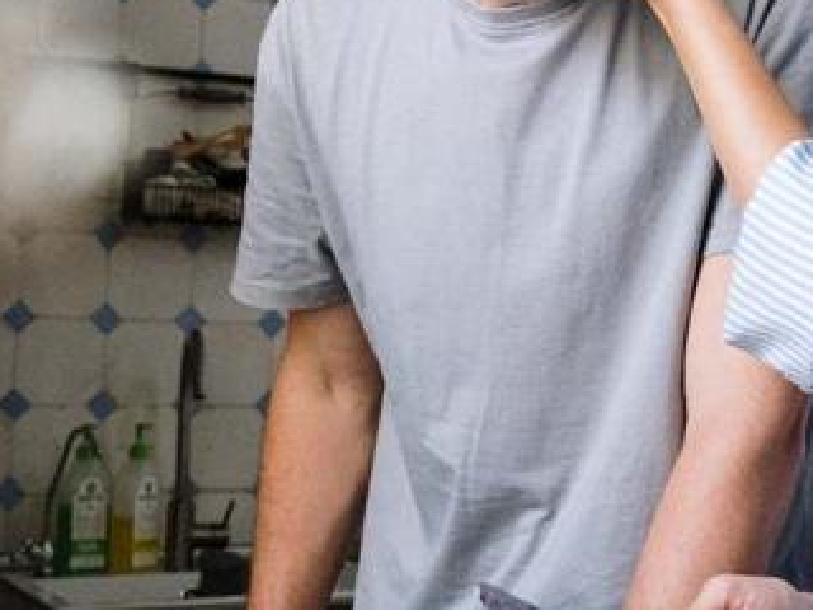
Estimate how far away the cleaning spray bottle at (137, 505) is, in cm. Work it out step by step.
Edge pixels: (142, 421), (136, 571)
Physical size ~ 28.7 cm
Apparent size = sqrt((142 - 136)**2 + (571 - 421)**2) = 150 px
Focal length ~ 1670 px
Distance from the camera = focal length * physical size / apparent size = 1670 * 28.7 / 150 = 319.5 cm
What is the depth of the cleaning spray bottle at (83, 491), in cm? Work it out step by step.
Edge pixels: (82, 425), (79, 574)
Physical size ~ 27.8 cm
Apparent size = sqrt((82 - 79)**2 + (574 - 425)**2) = 149 px
Distance from the camera = focal length * physical size / apparent size = 1670 * 27.8 / 149 = 311.6 cm
